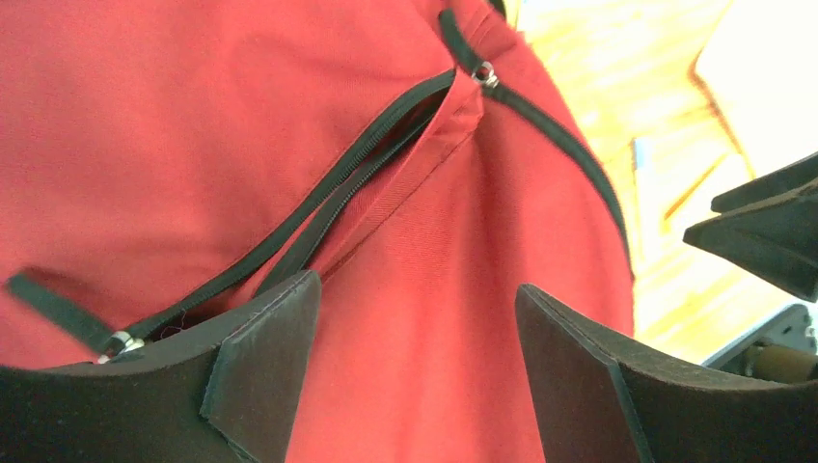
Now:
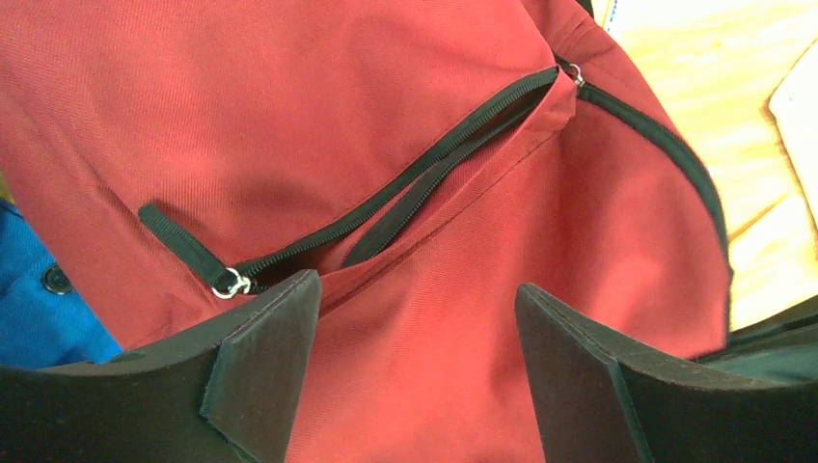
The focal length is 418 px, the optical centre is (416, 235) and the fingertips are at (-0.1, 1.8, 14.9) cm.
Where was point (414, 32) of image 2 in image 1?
[299, 48]
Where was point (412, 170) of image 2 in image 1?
[314, 196]
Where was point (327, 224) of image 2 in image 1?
[229, 266]
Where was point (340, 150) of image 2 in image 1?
[234, 184]
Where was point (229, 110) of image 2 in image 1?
[102, 156]
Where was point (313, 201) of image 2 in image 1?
[209, 243]
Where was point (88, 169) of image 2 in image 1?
out of view
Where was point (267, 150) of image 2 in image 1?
[150, 196]
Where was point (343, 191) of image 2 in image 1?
[243, 228]
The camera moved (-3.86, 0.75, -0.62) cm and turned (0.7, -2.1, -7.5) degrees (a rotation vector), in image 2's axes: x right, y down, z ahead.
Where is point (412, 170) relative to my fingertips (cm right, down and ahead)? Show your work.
In image 1: (314, 196)
Lens distortion: small
With the camera's turn undone = (314, 196) rotated by (-0.7, 2.1, 7.5) degrees = (336, 190)
Disparity in x = 336 − 412 = -76 px
Pixels from centre = 336 − 416 = -80 px
Depth = (focal length × move right − pixels from centre × move ahead) / disparity = (418 × (-3.86) − (-80) × (-0.62)) / (-76) = (-1613.48 − 49.6) / (-76) = -1663.08 / (-76) = 21.9 cm
Right of the camera = (x − centre x) × depth / focal length = (412 − 416) × 21.9 / 418 = -0.2 cm
Down from the camera = (y − centre y) × depth / focal length = (170 − 235) × 21.9 / 418 = -3.4 cm
Offset = (right, down, depth) − fingertips = (-0.2, -3.4, 21.9) − (-0.1, 1.8, 14.9) = (-0.1, -5.2, 7.0) cm
If I closed now, would that point be between the fingertips? no
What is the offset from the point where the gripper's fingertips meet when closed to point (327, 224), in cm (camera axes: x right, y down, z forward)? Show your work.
In image 1: (229, 266)
Lens distortion: small
With the camera's turn undone = (229, 266) rotated by (-0.7, 2.1, 7.5) degrees = (244, 247)
Disparity in x = 244 − 327 = -83 px
Pixels from centre = 244 − 416 = -172 px
Depth = (focal length × move right − pixels from centre × move ahead) / disparity = (418 × (-3.86) − (-172) × (-0.62)) / (-83) = (-1613.48 − 106.64) / (-83) = -1720.12 / (-83) = 20.7 cm
Right of the camera = (x − centre x) × depth / focal length = (327 − 416) × 20.7 / 418 = -4.4 cm
Down from the camera = (y − centre y) × depth / focal length = (224 − 235) × 20.7 / 418 = -0.5 cm
Offset = (right, down, depth) − fingertips = (-4.4, -0.5, 20.7) − (-0.1, 1.8, 14.9) = (-4.3, -2.3, 5.8) cm
If I closed now, would that point be between the fingertips? no
